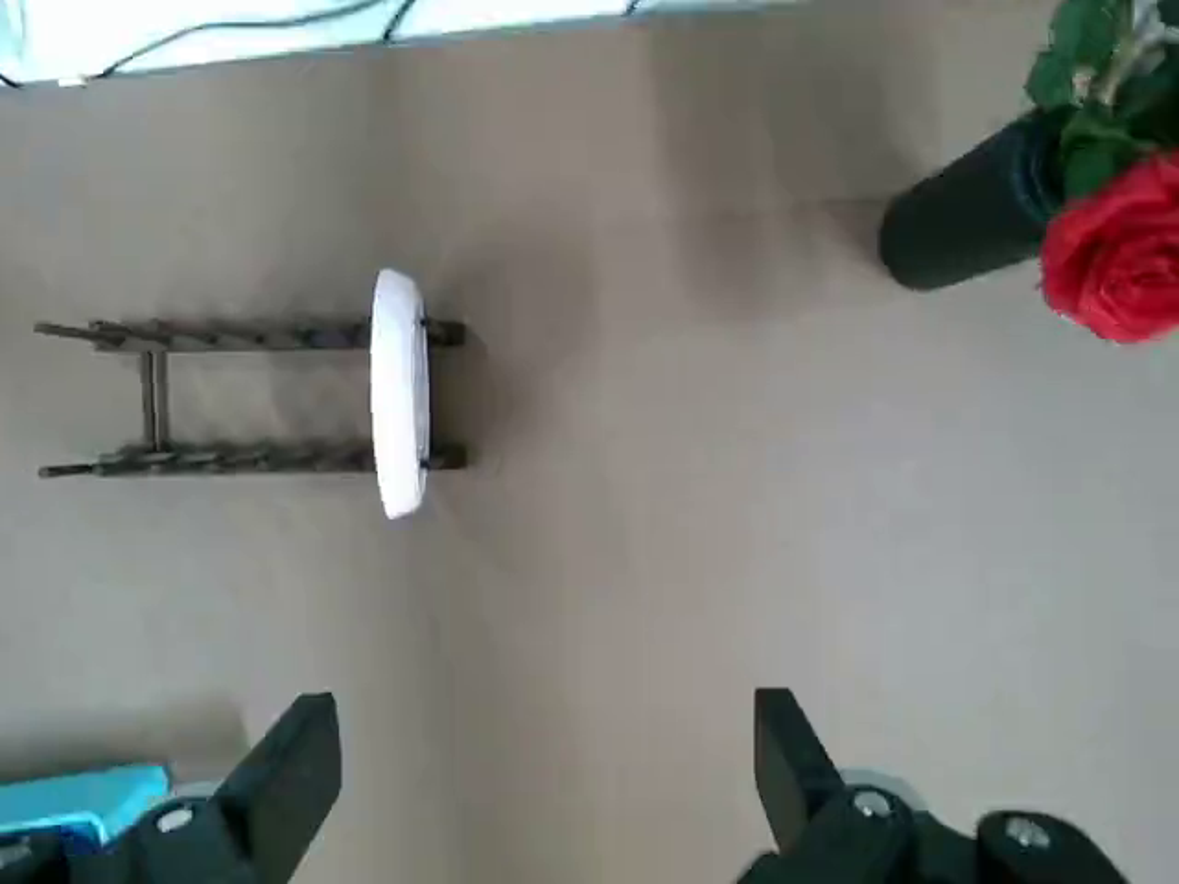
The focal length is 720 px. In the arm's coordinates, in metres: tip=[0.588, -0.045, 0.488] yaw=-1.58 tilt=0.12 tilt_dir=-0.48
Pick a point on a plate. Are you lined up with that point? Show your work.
Plate: at (396, 393)
Going straight down, the gripper lands at: (555, 500)
Error right in the picture ≈ -0.099 m
Error up in the picture ≈ 0.085 m
Picture right, in the arm's axes = (cos(yaw), sin(yaw)) = (cos(-1.58), sin(-1.58)) = (-0.009, -1.000)
Picture up, in the arm's axes = (-sin(yaw), cos(yaw)) = (1.000, -0.009)
Move = error right × picture right + error up × picture up = -0.099 × (-0.009, -1.000) + 0.085 × (1.000, -0.009) = (0.086, 0.098) m
Target = tip + move = (0.588, -0.045) + (0.086, 0.098) = (0.674, 0.053) m
Distance to move = √(0.086² + 0.098²) = 0.130 m
Lined up (within 0.02 m)? 0.130 ≥ 0.02, so no
